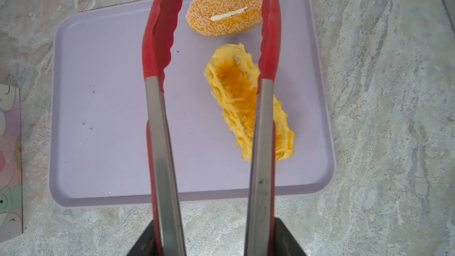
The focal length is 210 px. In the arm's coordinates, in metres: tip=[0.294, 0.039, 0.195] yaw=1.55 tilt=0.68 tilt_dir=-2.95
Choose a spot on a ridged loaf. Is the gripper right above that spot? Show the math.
Ridged loaf: at (237, 99)
Spot straight below the gripper: (236, 182)
Offset right in the picture ≈ 0.006 m
Offset up in the picture ≈ 0.089 m
Picture right, in the arm's axes = (cos(yaw), sin(yaw)) = (cos(1.55), sin(1.55)) = (0.021, 1.000)
Picture up, in the arm's axes = (-sin(yaw), cos(yaw)) = (-1.000, 0.021)
Move = offset right · picture right + offset up · picture up = 0.006 · (0.021, 1.000) + 0.089 · (-1.000, 0.021) = (-0.089, 0.008) m
Goal = tip + move = (0.294, 0.039) + (-0.089, 0.008) = (0.205, 0.047) m
Length of the move = √((-0.089)² + 0.008²) = 0.089 m
Lined up (within 0.02 m)? 0.089 ≥ 0.02, so no
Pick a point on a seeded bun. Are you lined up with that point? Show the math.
Seeded bun: at (224, 7)
Spot straight below the gripper: (236, 182)
Offset right in the picture ≈ -0.006 m
Offset up in the picture ≈ 0.194 m
Picture right, in the arm's axes = (cos(yaw), sin(yaw)) = (cos(1.55), sin(1.55)) = (0.021, 1.000)
Picture up, in the arm's axes = (-sin(yaw), cos(yaw)) = (-1.000, 0.021)
Move = offset right · picture right + offset up · picture up = -0.006 · (0.021, 1.000) + 0.194 · (-1.000, 0.021) = (-0.194, -0.002) m
Goal = tip + move = (0.294, 0.039) + (-0.194, -0.002) = (0.100, 0.037) m
Length of the move = √((-0.194)² + (-0.002)²) = 0.194 m
Lined up (within 0.02 m)? 0.194 ≥ 0.02, so no
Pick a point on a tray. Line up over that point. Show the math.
Tray: at (101, 102)
Spot straight below the gripper: (236, 182)
Offset right in the picture ≈ -0.195 m
Offset up in the picture ≈ 0.103 m
Picture right, in the arm's axes = (cos(yaw), sin(yaw)) = (cos(1.55), sin(1.55)) = (0.021, 1.000)
Picture up, in the arm's axes = (-sin(yaw), cos(yaw)) = (-1.000, 0.021)
Move = offset right · picture right + offset up · picture up = -0.195 · (0.021, 1.000) + 0.103 · (-1.000, 0.021) = (-0.107, -0.193) m
Goal = tip + move = (0.294, 0.039) + (-0.107, -0.193) = (0.187, -0.154) m
Length of the move = √((-0.107)² + (-0.193)²) = 0.221 m
Already lined up (within 0.02 m)? 0.221 ≥ 0.02, so no
